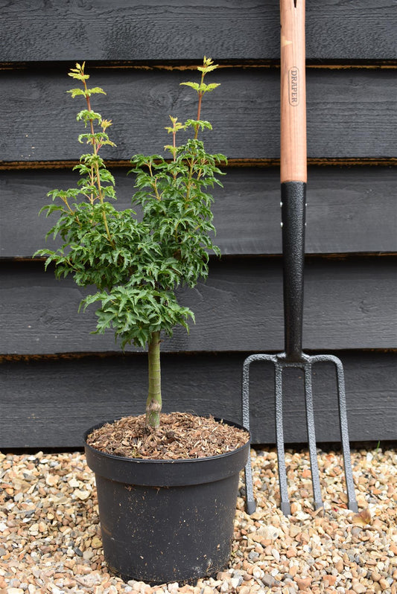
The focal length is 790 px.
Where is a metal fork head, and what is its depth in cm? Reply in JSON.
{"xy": [306, 368], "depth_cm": 157.6}
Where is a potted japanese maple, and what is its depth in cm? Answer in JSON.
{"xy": [144, 307], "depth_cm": 124.9}
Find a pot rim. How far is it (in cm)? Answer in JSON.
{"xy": [167, 467], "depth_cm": 124.9}
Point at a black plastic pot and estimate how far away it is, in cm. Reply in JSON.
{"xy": [167, 513], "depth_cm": 126.8}
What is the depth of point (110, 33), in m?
1.605
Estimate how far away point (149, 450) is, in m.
1.305
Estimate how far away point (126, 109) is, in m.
1.623
